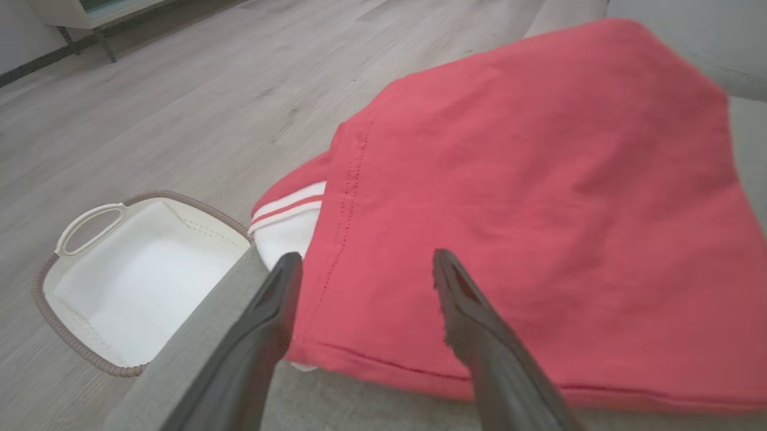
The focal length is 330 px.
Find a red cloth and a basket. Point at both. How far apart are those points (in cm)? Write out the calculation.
Red cloth: at (533, 157), depth ≈ 14.3 cm
Basket: at (119, 288), depth ≈ 50.2 cm
Gap in the image plane ≈ 46.5 cm
Depth gap = 50.2 − 14.3 = 35.9 cm
Straight-line distance = √(gap in the image plane² + depth gap²) = √(46.5² + 35.9²) = 58.7 cm
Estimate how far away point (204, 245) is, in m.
0.54
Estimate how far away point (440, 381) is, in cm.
11.9
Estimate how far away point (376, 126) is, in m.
0.18
